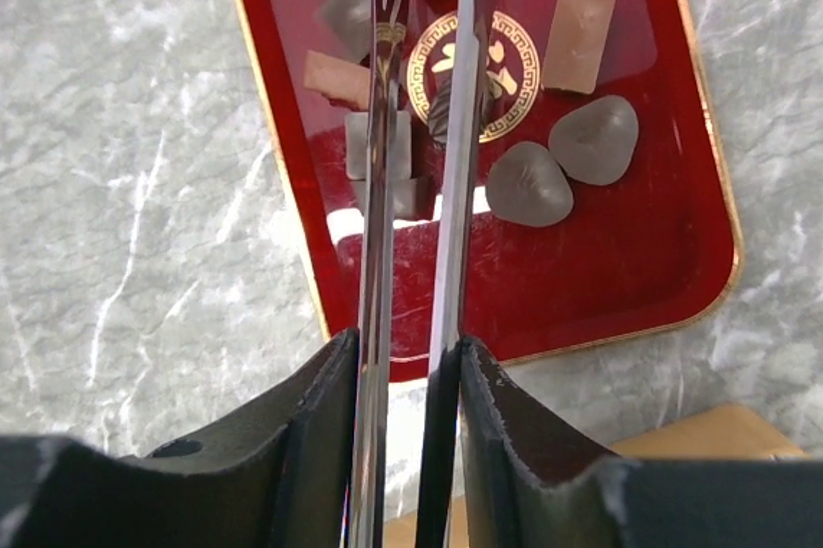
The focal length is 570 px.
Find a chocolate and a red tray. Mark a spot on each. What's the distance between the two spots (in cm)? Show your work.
Chocolate: pixel (528, 187), depth: about 21.5 cm
Red tray: pixel (651, 269), depth: about 23.1 cm
Difference across the image: about 6.1 cm
Depth difference = 23.1 - 21.5 = 1.6 cm
Straight-line distance = sqrt(difference across the image^2 + depth difference^2) = sqrt(6.1^2 + 1.6^2) = 6.3 cm
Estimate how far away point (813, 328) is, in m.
0.226
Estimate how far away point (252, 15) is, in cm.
23.4
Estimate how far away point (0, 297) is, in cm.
28.5
